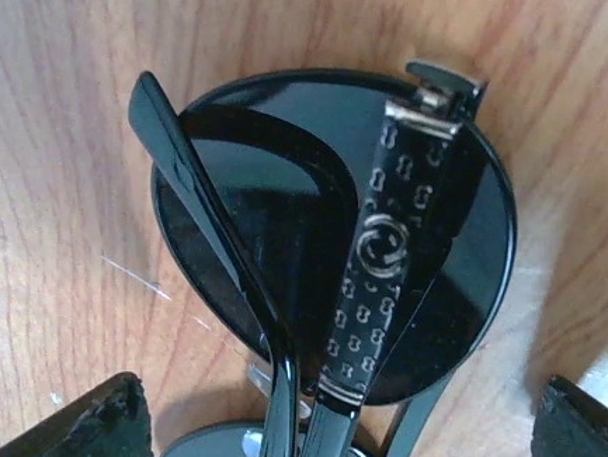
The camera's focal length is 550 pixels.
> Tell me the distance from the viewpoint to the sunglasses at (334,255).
Its depth is about 8.3 cm.
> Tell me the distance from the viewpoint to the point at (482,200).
Its depth is about 7.2 cm.
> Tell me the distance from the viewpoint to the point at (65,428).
Its depth is about 7.3 cm.
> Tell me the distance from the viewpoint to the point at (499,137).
Its depth is about 7.1 cm.
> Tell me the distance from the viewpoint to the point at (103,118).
Its depth is about 9.1 cm.
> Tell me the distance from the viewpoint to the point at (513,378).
Its depth is about 9.4 cm.
